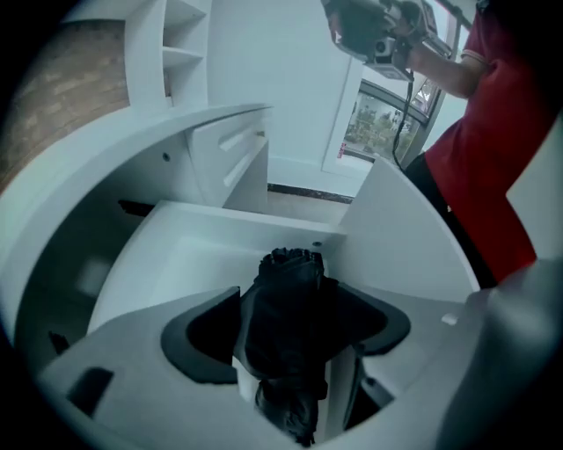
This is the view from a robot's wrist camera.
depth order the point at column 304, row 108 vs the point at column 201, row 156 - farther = The point at column 304, row 108
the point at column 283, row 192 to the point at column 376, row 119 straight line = 998 mm
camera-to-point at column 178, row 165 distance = 163 mm
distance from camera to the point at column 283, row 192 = 1174 mm
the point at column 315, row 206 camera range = 1145 mm
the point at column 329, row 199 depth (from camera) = 1201 mm
